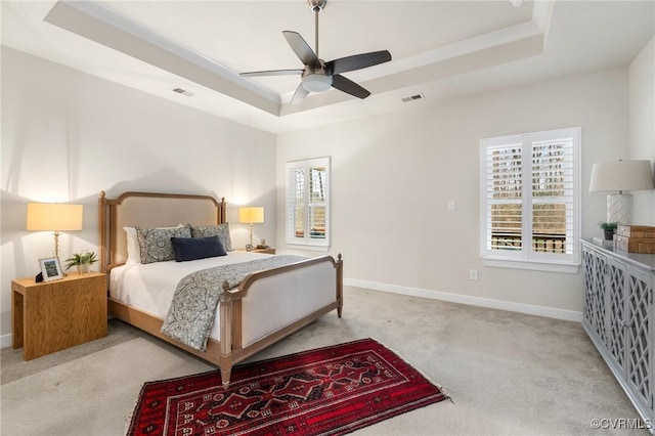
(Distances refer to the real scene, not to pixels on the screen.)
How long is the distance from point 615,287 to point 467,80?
2507 millimetres

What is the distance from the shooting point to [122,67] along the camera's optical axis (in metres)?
3.24

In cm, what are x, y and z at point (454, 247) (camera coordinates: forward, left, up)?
(418, -173, -40)

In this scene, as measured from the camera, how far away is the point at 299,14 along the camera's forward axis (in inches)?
113

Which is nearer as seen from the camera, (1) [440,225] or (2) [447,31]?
(2) [447,31]

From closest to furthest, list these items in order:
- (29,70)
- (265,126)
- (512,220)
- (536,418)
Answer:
(536,418), (29,70), (512,220), (265,126)

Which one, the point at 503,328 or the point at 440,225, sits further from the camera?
the point at 440,225

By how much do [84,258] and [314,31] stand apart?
323 cm

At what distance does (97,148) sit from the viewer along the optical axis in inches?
137

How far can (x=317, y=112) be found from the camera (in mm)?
4652

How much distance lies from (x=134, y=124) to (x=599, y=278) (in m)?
5.15

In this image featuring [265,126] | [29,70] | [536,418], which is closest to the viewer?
[536,418]

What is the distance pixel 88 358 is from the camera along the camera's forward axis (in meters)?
2.62

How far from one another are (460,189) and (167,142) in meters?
4.00

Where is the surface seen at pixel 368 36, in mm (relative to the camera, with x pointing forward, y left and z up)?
(3197, -430, 1884)

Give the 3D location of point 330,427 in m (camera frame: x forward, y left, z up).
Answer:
(1.78, -0.01, -1.21)

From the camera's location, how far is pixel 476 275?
13.2ft

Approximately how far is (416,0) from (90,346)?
14.0ft

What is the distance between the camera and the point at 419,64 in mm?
3641

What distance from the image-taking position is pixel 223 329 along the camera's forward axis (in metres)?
2.23

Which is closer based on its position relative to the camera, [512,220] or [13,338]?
[13,338]

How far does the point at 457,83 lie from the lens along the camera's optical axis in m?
3.62

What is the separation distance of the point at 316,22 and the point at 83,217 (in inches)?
125
